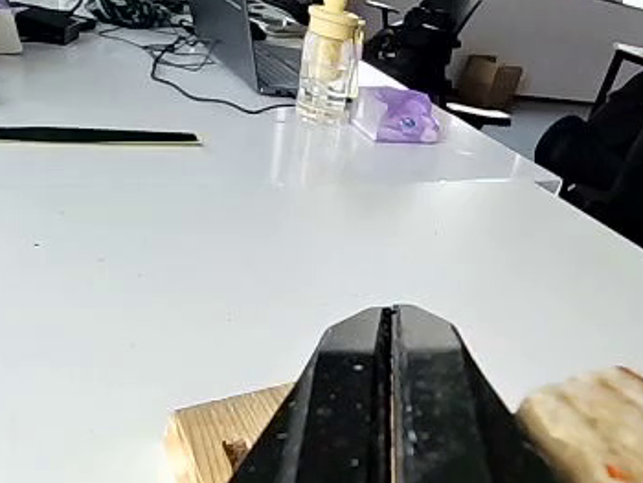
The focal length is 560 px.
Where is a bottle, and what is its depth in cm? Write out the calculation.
Pixel: (327, 48)
Opposite edges: (301, 49), (360, 55)
Size in the image = sqrt((360 - 301)^2 + (55 - 49)^2) = 59 px
Physical size ≈ 8.8 cm
Distance = focal length * physical size / size in the image = 560 * 8.8 / 59 = 83.5 cm
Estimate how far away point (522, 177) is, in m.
0.959
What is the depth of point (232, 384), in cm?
37.0
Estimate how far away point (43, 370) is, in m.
0.338
